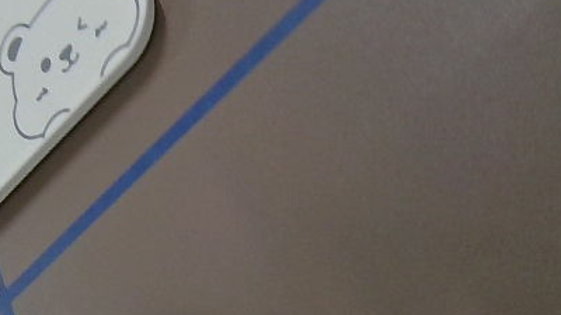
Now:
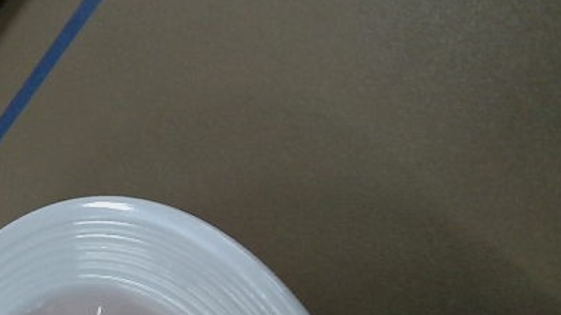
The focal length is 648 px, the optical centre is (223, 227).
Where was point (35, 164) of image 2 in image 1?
[66, 305]
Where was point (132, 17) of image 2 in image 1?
[151, 213]
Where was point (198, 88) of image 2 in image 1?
[192, 295]
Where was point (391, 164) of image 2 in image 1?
out of view
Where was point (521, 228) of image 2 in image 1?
out of view
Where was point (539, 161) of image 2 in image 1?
out of view
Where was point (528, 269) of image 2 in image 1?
out of view
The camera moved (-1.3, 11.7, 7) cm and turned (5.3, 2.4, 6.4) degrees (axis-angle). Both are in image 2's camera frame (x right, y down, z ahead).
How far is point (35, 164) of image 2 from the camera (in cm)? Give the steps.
In image 1: (66, 305)
Lens distortion: small
Corrected for the turn = (66, 305) rotated by (-5.3, -2.4, -6.4) degrees = (47, 387)
Parallax in y = 387 - 164 = 223 px
Pixels from centre = 387 - 227 = 160 px
Depth = (focal length · move down - pixels from centre · move ahead) / parallax = (648 · 11.7 - 160 · 7) / 223 = (7581.6 - 1120) / 223 = 6461.6 / 223 = 29.0 cm
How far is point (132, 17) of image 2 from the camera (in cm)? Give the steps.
In image 1: (151, 213)
Lens distortion: small
Corrected for the turn = (151, 213) rotated by (-5.3, -2.4, -6.4) degrees = (125, 283)
Parallax in y = 283 - 17 = 266 px
Pixels from centre = 283 - 227 = 56 px
Depth = (focal length · move down - pixels from centre · move ahead) / parallax = (648 · 11.7 - 56 · 7) / 266 = (7581.6 - 392) / 266 = 7189.6 / 266 = 27.0 cm
